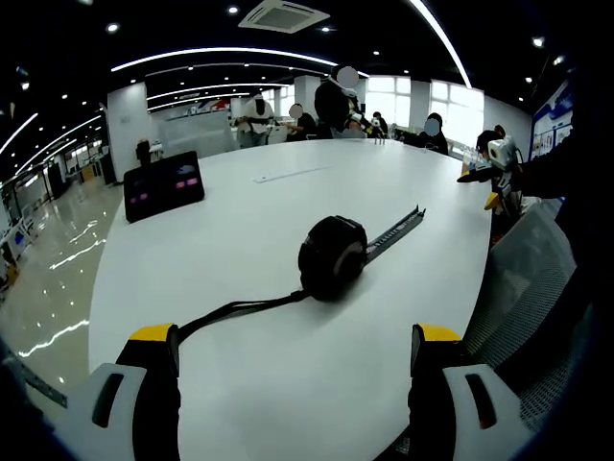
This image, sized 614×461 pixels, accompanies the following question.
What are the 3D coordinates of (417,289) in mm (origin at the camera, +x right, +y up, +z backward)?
(162, -78, -242)

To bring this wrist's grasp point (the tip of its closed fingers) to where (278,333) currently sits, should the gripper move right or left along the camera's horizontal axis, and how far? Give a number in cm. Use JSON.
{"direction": "left", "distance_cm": 2.8}

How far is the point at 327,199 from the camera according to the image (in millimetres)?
481

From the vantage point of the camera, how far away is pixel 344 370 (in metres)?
0.161

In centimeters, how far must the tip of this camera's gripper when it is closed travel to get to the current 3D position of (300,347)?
8.7

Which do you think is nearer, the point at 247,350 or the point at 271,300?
the point at 247,350

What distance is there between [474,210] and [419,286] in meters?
0.464

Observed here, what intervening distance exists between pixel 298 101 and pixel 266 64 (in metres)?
1.953

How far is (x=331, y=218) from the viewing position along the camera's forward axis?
219 millimetres

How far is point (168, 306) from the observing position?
21.1cm

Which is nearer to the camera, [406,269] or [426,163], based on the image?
[406,269]

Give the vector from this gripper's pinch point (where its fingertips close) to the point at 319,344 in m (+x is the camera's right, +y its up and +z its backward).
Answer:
(0.015, -0.054, -0.069)

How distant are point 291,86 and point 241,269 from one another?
7456 mm

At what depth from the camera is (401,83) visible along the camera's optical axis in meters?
4.150

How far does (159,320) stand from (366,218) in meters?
0.402

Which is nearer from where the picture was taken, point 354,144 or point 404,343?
point 404,343

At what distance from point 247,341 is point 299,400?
3.25 inches

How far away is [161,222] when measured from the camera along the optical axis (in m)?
0.392

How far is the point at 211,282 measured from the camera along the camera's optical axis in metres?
0.253

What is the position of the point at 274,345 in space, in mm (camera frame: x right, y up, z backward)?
(-27, -113, -183)

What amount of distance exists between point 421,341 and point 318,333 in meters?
0.133

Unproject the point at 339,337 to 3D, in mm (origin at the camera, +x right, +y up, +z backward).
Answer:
(39, -109, -192)

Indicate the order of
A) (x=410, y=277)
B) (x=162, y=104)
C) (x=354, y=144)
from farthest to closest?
(x=162, y=104) > (x=354, y=144) > (x=410, y=277)

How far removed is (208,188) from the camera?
1.836ft

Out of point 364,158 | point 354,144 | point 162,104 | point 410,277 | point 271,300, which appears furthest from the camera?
point 162,104

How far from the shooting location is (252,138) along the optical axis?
2.589m

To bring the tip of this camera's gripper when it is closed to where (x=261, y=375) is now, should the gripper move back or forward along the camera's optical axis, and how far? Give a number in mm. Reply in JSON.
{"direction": "forward", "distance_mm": 40}
